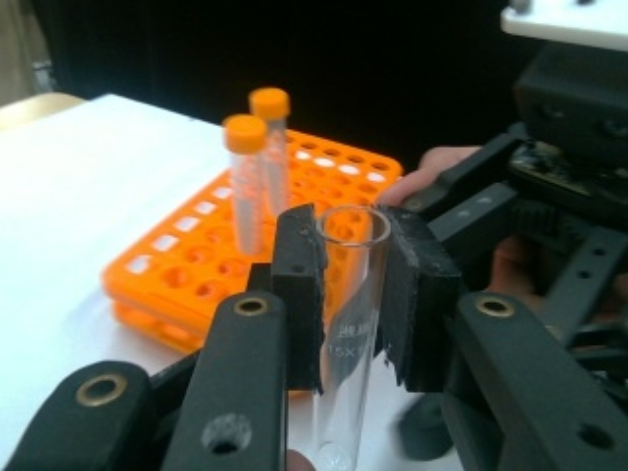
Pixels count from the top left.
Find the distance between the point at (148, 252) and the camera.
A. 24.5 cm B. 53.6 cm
A
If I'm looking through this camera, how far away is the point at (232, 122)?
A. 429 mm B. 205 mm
B
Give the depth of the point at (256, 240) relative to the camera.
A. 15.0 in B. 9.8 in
B
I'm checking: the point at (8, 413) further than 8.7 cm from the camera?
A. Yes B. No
A
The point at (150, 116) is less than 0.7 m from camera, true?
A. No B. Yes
B
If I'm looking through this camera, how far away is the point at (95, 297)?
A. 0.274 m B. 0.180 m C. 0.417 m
A
